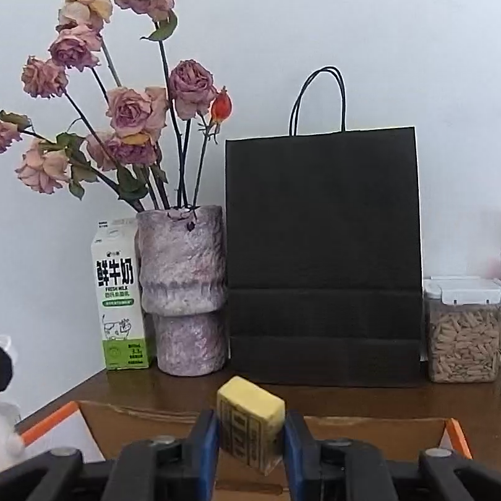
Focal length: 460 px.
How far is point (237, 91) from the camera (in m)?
0.660
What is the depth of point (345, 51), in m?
0.601
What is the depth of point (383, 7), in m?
0.566
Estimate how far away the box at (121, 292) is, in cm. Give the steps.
True size ~ 23.3 cm
Endpoints: (114, 220), (129, 368)
Size in pixels = sqrt((129 - 114)**2 + (368 - 220)**2) = 149 px
Depth = focal length * true size / size in pixels = 460 * 23.3 / 149 = 71.9 cm
